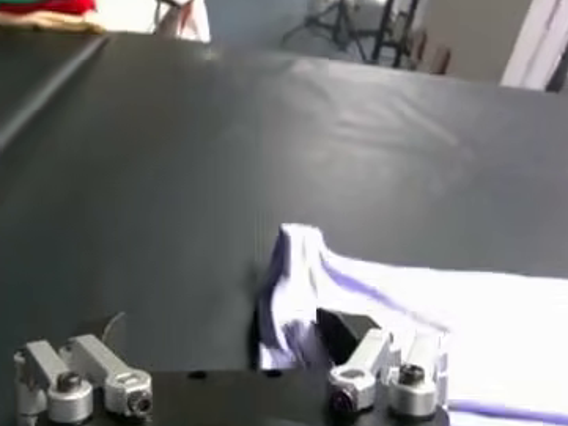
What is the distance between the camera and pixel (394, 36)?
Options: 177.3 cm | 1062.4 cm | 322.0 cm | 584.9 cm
322.0 cm
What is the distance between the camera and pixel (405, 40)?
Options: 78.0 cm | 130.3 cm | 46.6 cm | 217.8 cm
217.8 cm
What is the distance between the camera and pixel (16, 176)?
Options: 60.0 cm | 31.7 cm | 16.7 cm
31.7 cm
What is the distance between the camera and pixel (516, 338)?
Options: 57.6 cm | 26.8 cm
26.8 cm
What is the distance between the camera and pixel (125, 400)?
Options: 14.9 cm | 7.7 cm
14.9 cm
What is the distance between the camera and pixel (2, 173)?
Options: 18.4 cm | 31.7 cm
31.7 cm
